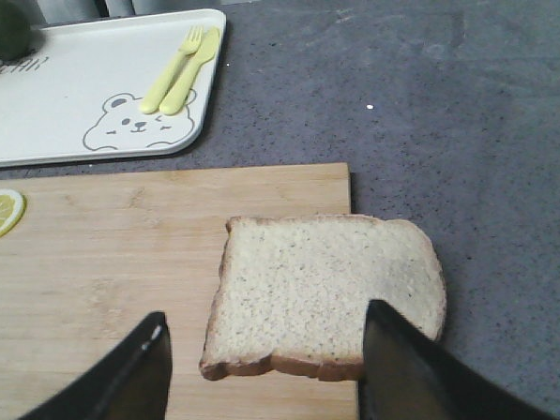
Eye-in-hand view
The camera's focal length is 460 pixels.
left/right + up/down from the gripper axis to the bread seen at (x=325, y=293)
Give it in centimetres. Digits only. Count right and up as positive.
[3, -7]
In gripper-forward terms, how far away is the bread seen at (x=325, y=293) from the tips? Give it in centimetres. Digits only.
15
